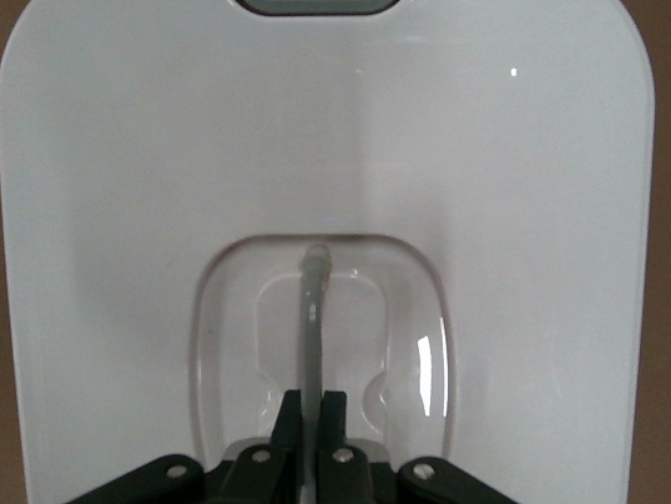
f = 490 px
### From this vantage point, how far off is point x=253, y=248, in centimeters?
18.7

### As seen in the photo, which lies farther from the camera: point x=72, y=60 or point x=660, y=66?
point x=660, y=66

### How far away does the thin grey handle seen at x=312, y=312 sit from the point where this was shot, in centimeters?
17.8

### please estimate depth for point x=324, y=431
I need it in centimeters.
13.5

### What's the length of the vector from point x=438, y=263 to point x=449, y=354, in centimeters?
3.7

